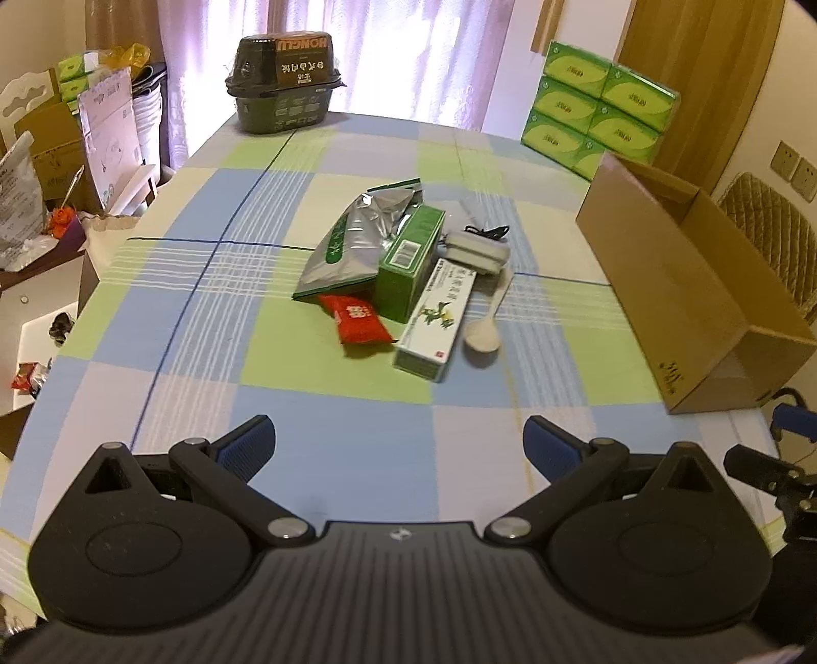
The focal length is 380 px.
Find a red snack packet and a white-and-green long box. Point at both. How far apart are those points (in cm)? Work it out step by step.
Red snack packet: at (356, 324), depth ≈ 30.1 cm
White-and-green long box: at (433, 322), depth ≈ 30.7 cm
Offset across the image ≈ 6.2 cm
Depth offset = 30.7 - 30.1 = 0.6 cm
Straight-line distance = sqrt(offset across the image^2 + depth offset^2) = sqrt(6.2^2 + 0.6^2) = 6.2 cm
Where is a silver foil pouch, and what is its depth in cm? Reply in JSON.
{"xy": [352, 245], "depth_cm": 33.5}
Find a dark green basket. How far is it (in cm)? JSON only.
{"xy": [284, 87], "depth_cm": 49.8}
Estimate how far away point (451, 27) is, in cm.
114.2
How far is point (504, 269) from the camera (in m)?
0.411
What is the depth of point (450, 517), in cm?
22.7
